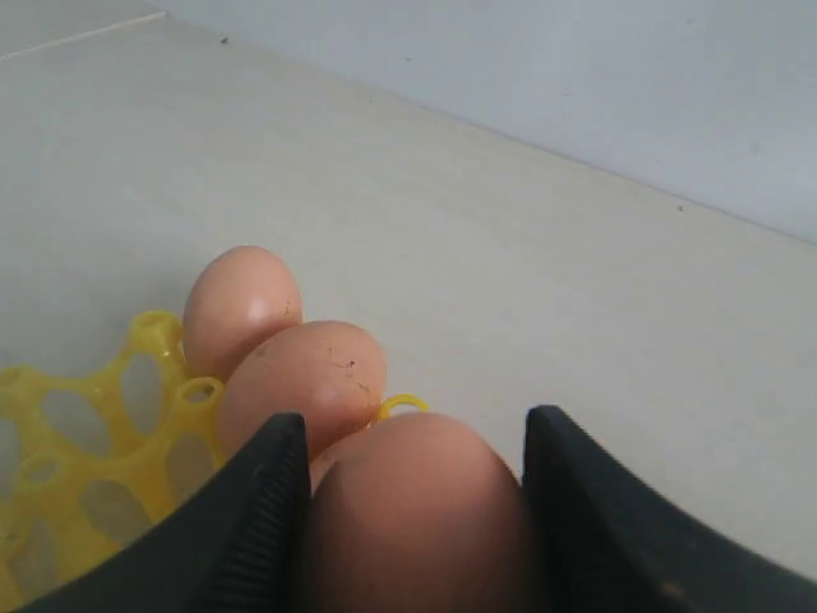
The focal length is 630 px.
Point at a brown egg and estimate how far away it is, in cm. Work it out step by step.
Position in the image: (322, 369)
Endpoints: (227, 383), (382, 395)
Apparent size = √((382 − 227)² + (395 − 383)²) = 155 px
True size ≈ 4.7 cm
Depth = focal length × true size / apparent size = 630 × 4.7 / 155 = 19.1 cm
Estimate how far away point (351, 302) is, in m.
0.317
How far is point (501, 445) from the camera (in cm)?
24.9
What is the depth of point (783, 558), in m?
0.213
